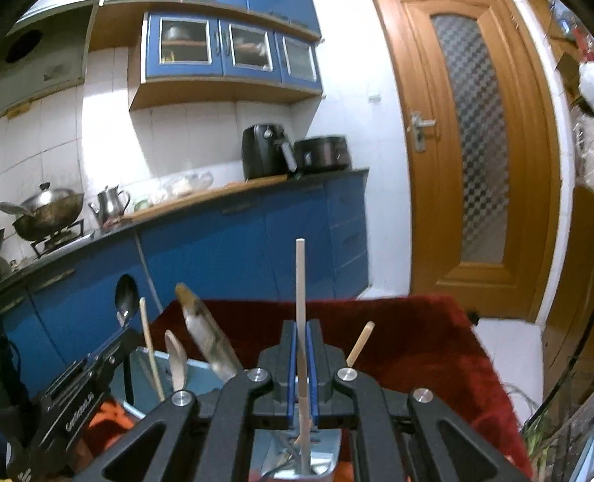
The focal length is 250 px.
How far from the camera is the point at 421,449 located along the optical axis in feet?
0.136

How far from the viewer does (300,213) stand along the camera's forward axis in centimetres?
106.3

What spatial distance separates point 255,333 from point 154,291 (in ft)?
1.461

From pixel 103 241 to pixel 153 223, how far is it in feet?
0.519

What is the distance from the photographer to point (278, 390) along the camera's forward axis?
7.0 cm

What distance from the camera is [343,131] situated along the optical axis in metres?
1.414

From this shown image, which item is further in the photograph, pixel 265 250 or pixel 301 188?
pixel 301 188

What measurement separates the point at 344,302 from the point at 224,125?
125.0 cm

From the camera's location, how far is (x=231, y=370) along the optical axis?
0.492 ft

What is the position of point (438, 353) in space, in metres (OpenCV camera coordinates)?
(0.179, 0.137, 0.250)

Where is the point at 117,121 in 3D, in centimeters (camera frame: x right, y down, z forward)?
(-83.6, -58.9, 83.8)

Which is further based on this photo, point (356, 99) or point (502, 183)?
point (356, 99)

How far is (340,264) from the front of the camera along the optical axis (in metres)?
1.334

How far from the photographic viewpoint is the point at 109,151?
0.841 meters

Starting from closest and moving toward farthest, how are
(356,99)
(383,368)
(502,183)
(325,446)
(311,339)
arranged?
(311,339) → (325,446) → (383,368) → (502,183) → (356,99)

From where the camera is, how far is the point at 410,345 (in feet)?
0.920

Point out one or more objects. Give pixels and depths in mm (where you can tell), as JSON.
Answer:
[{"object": "beige spoon", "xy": [176, 362], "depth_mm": 158}, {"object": "light blue utensil holder", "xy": [195, 370], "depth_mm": 167}, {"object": "pale upright chopstick", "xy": [299, 282]}, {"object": "red cloth", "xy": [411, 347], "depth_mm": 277}, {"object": "knife", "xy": [206, 334], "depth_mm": 155}, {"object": "wooden chopstick", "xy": [149, 346], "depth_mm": 174}]

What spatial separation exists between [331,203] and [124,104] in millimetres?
1175
